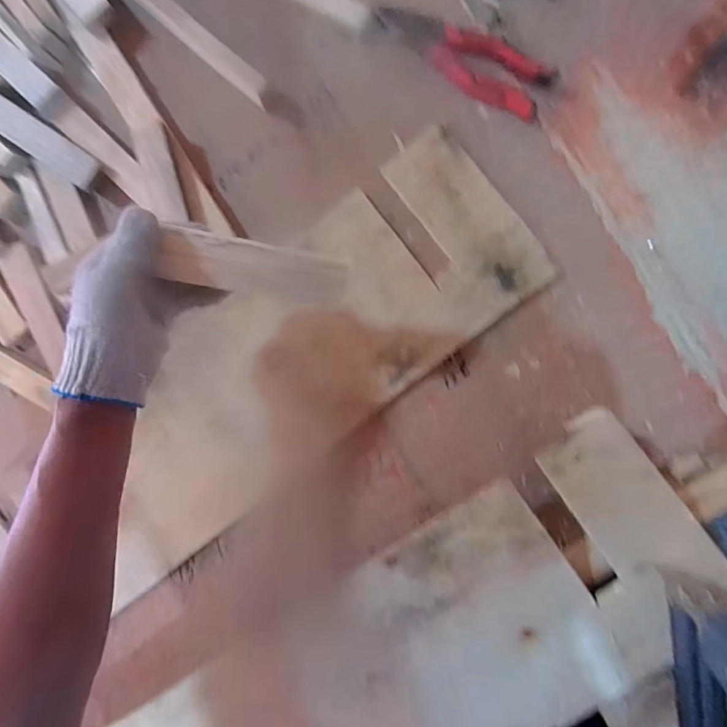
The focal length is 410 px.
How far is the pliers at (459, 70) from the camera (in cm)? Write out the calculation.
Opposite edges: (373, 11), (536, 103)
Physical size across the line of sight ~ 19.0 cm
Size in pixels = sqrt((536 - 373)**2 + (103 - 11)**2) = 187 px
Distance = focal length * physical size / size in pixels = 410 * 19.0 / 187 = 41.7 cm
